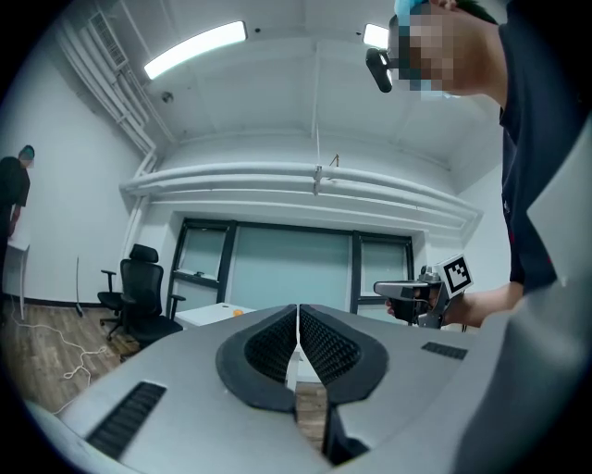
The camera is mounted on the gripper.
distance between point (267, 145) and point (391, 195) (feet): 6.1
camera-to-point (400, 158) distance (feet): 6.1
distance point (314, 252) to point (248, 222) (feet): 3.4
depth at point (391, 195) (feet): 4.5
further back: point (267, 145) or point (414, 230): point (267, 145)
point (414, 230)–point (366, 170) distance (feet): 3.6
